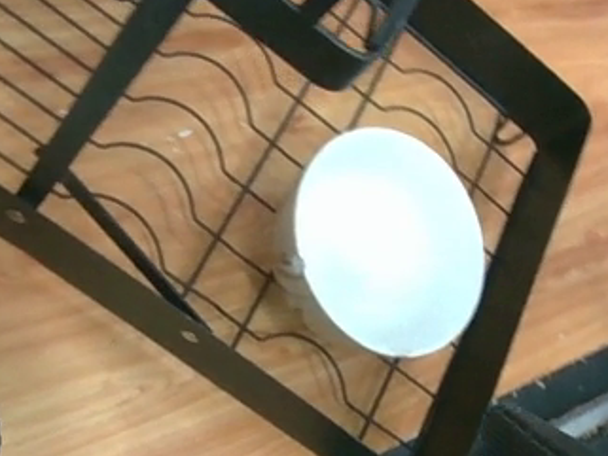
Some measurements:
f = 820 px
Input: i need the depth for the point at [186, 150]
No need to be exact.
Output: 47 cm
Input: How far away from the viewer does the point at [358, 19] sit? No need to be exact.
Output: 56 cm
Input: Need depth of the point at [169, 434] from the camera. No need to be exact.
Output: 41 cm
Input: Let me know the depth of the point at [368, 392]. No need to be exact.
Output: 48 cm
Input: Need depth of the point at [427, 116] from the camera. No need to be exact.
Output: 57 cm
Input: Tell me the distance from the camera to the point at [415, 36]. No need to be exact.
Output: 57 cm
